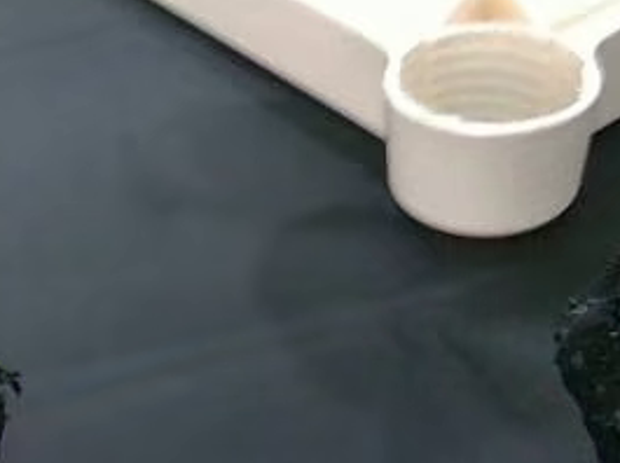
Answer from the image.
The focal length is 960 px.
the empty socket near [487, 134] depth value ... 24 centimeters
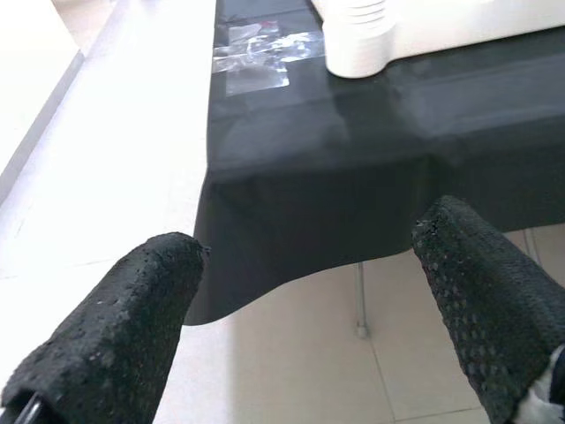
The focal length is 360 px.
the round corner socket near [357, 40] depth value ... 26 centimeters
